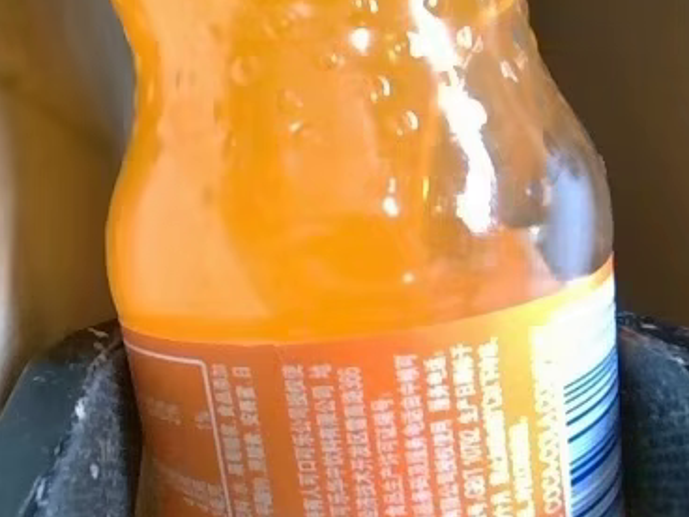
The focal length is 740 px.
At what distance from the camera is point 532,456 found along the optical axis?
0.071m

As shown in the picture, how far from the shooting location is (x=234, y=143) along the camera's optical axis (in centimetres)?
7.3

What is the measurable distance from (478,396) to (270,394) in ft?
0.062

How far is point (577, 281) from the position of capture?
0.242 ft

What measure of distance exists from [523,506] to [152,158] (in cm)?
5.1

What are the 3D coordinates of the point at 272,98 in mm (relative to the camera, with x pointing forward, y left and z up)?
(72, 7, 16)

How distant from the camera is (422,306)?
2.62 inches

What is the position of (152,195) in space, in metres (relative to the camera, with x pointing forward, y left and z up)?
(0.077, 0.020, 0.007)

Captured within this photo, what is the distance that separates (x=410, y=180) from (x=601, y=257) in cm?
2.3

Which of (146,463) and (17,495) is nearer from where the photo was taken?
(17,495)

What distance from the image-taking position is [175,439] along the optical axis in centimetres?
7.6

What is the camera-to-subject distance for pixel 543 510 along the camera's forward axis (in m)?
0.073

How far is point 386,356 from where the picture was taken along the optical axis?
6.6 cm

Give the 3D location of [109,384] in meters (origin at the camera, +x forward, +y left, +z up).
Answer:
(0.078, 0.025, -0.014)

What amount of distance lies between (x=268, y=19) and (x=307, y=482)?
0.145 feet

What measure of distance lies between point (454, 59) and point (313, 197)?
20mm

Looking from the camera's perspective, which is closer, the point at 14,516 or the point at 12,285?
the point at 14,516

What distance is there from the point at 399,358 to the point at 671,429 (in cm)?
3.1

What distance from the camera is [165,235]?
75 mm

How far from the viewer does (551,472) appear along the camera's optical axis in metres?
0.073
